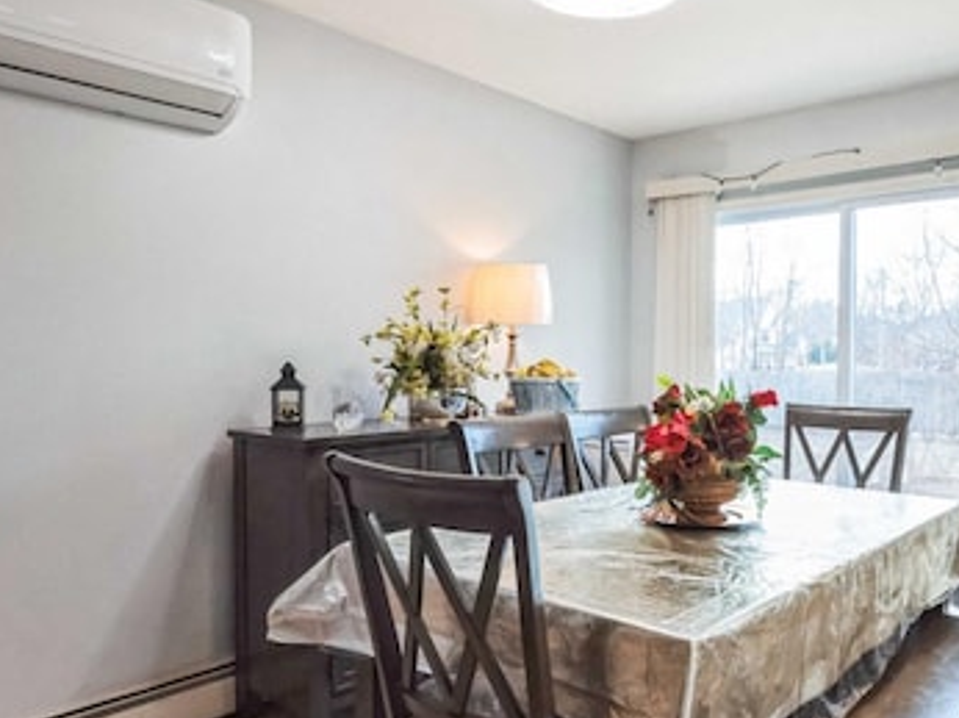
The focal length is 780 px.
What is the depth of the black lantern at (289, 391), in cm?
264.6
